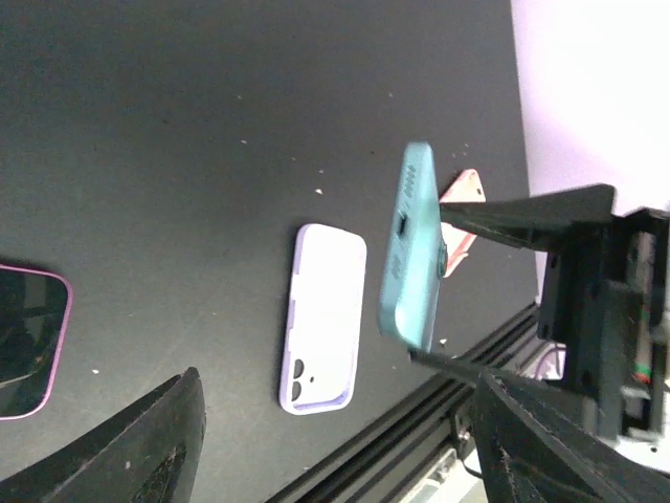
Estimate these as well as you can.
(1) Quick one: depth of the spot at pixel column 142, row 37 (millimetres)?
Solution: Roughly 250 mm.
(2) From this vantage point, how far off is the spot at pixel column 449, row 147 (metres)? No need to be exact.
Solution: Estimated at 0.52 m.
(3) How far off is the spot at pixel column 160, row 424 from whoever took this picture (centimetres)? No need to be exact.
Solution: That's 7 cm.
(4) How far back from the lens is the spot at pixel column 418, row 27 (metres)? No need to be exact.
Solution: About 0.47 m.
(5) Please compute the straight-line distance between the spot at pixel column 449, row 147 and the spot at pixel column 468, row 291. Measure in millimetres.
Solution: About 189 mm.
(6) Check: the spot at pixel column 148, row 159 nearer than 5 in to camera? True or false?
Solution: False.
